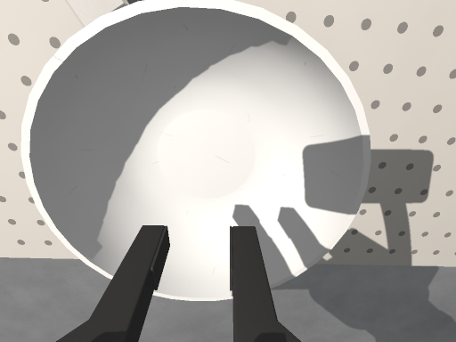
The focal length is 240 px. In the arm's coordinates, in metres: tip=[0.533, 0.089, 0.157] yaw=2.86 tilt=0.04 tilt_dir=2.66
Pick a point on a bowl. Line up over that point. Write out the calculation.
Bowl: pixel (196, 142)
Where the gripper would land: (206, 162)
Gap right in the image: about -0.006 m
Gap up in the image: about 0.013 m
Image right, in the arm's axes = (cos(yaw), sin(yaw)) = (cos(2.86), sin(2.86)) = (-0.961, 0.278)
Image up, in the arm's axes = (-sin(yaw), cos(yaw)) = (-0.278, -0.961)
Move = gap right * image right + gap up * image up = -0.006 * (-0.961, 0.278) + 0.013 * (-0.278, -0.961) = (0.002, -0.014) m
New position = tip + move = (0.533, 0.089) + (0.002, -0.014) = (0.535, 0.075) m
Distance to move = sqrt(0.002^2 + (-0.014)^2) = 0.014 m
Lined up already (within 0.02 m)? 0.014 < 0.02, so yes
